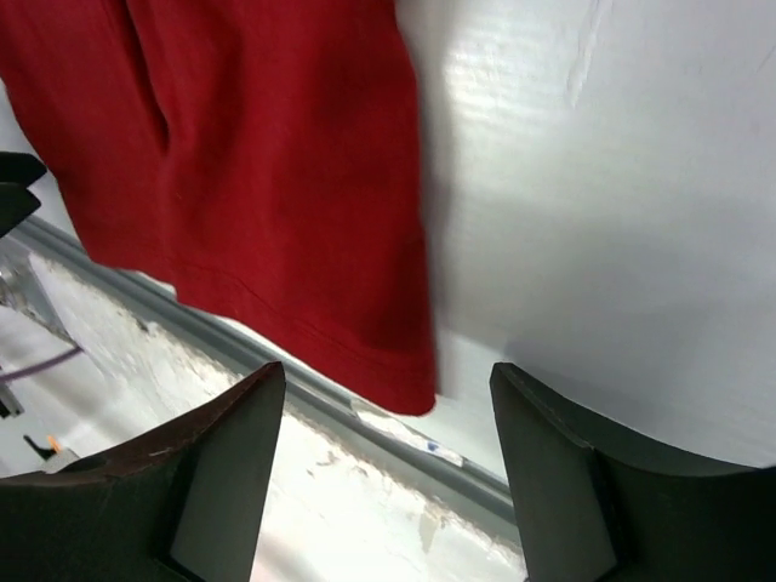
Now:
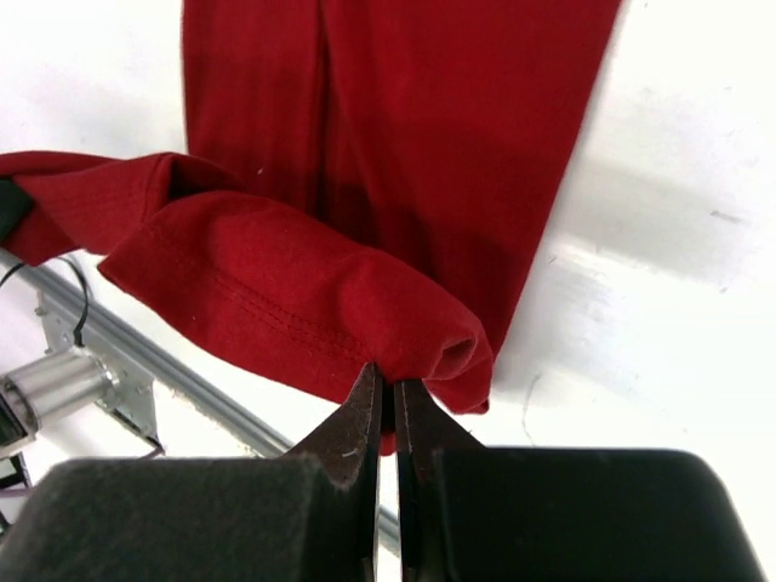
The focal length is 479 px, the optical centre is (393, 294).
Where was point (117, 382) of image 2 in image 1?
[8, 275]
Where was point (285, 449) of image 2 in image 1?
[158, 302]
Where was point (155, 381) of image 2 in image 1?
[31, 255]
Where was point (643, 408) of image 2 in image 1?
out of view
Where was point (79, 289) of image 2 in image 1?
out of view
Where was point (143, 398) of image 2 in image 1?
[33, 283]
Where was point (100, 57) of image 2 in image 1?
out of view
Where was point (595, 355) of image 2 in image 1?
out of view
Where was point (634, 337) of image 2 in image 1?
out of view
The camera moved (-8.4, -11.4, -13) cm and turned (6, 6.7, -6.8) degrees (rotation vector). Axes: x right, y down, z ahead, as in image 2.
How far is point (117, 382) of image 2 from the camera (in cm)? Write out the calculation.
Match in image 1: (8, 275)
Lens distortion: small
Corrected for the turn = (8, 275) rotated by (-6, -6.7, 6.8) degrees = (-90, 272)
Shift in x = -90 - 117 = -207 px
Pixels from centre = -90 - 393 = -483 px
Depth = (focal length · move right - pixels from centre · move ahead) / shift = (479 · (-8.4) - (-483) · (-13)) / (-207) = (-4023.6 - 6279) / (-207) = -10302.6 / (-207) = 49.8 cm
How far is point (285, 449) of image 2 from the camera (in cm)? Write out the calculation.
Match in image 1: (158, 302)
Lens distortion: small
Corrected for the turn = (158, 302) rotated by (-6, -6.7, 6.8) degrees = (80, 321)
Shift in x = 80 - 285 = -205 px
Pixels from centre = 80 - 393 = -313 px
Depth = (focal length · move right - pixels from centre · move ahead) / shift = (479 · (-8.4) - (-313) · (-13)) / (-205) = (-4023.6 - 4069) / (-205) = -8092.6 / (-205) = 39.5 cm
